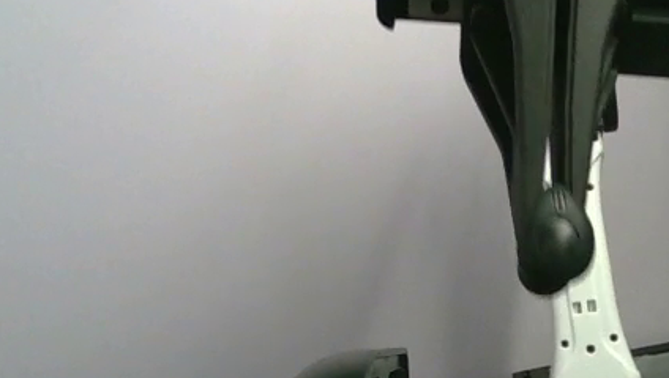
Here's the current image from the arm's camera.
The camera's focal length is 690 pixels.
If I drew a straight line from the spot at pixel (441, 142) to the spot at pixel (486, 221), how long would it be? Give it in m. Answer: 0.104 meters
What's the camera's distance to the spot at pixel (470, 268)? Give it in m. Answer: 0.773 meters
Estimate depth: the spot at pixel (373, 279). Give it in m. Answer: 0.787 meters
